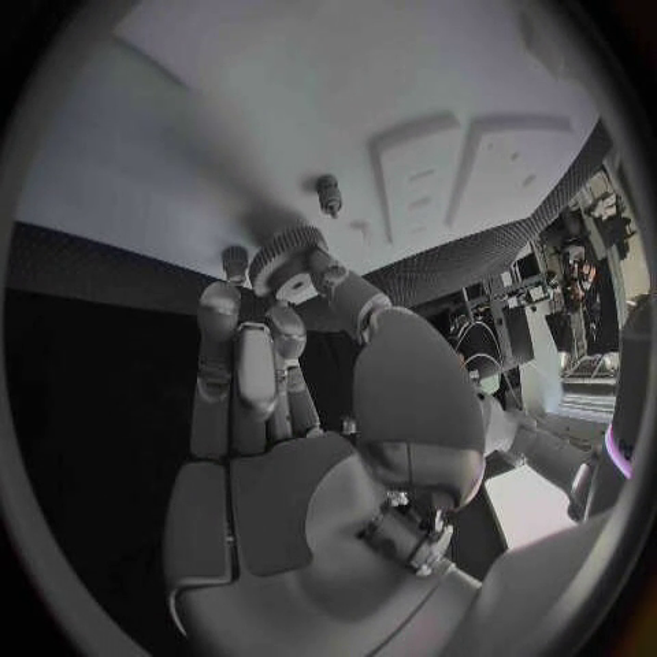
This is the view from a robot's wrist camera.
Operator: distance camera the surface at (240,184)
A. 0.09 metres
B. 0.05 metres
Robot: A. 0.09 metres
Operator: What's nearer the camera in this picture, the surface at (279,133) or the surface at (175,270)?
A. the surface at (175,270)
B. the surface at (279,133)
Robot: B. the surface at (279,133)
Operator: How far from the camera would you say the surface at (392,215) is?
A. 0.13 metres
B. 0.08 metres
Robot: A. 0.13 metres
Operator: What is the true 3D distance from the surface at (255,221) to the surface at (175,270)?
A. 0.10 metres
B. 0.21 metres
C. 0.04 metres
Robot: A. 0.10 metres
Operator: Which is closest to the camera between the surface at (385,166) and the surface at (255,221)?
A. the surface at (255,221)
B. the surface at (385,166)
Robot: B. the surface at (385,166)
